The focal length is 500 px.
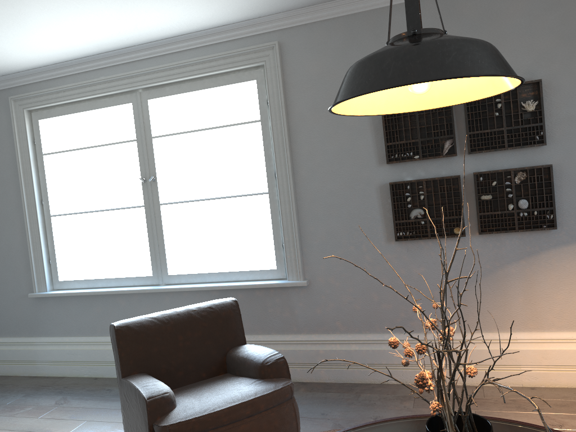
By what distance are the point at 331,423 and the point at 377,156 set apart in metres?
1.80

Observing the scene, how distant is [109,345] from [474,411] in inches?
118

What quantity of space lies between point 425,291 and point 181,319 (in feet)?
5.52

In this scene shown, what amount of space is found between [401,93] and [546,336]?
248cm

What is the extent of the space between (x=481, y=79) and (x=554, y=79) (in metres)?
2.13

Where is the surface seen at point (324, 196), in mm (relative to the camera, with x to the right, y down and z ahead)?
(268, -123, 3679)

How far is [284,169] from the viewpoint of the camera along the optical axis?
374 centimetres

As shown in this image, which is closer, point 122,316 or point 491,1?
point 491,1

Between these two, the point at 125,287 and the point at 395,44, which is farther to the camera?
the point at 125,287

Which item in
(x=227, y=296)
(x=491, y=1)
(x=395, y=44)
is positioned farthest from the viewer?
(x=227, y=296)

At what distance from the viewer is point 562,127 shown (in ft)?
10.4

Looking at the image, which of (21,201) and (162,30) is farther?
(21,201)

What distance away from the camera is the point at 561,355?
127 inches

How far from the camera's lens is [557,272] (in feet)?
10.6

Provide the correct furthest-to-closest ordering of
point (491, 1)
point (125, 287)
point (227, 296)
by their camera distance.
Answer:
point (125, 287) → point (227, 296) → point (491, 1)

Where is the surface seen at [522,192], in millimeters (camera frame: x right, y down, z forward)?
(1503, -129, 3199)

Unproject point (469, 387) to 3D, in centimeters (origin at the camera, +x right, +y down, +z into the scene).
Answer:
(124, 119, 339)

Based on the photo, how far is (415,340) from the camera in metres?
3.53

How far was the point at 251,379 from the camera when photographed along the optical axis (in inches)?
109

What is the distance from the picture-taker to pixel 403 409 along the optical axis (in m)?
3.16

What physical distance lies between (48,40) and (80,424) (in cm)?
276

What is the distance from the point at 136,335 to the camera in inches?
114

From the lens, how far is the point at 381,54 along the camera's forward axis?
1.19 meters
